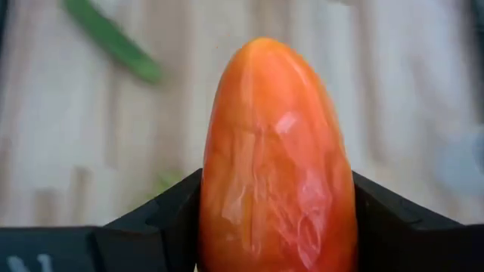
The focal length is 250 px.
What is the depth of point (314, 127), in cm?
8.2
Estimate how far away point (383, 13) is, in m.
0.427
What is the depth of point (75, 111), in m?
0.318
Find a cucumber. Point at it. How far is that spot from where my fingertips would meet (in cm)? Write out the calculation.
Where the fingertips would meet: pixel (267, 178), depth: about 10.9 cm
Cucumber: pixel (101, 29), depth: about 31.2 cm
Forward = object depth - fingertip depth = 31.2 - 10.9 = 20.3 cm
Right of the fingertips: about -19.3 cm
Down from the fingertips: about -15.7 cm
Distance = sqrt(forward^2 + right^2 + down^2) = sqrt(20.3^2 + (-19.3)^2 + (-15.7)^2) = 32.1 cm
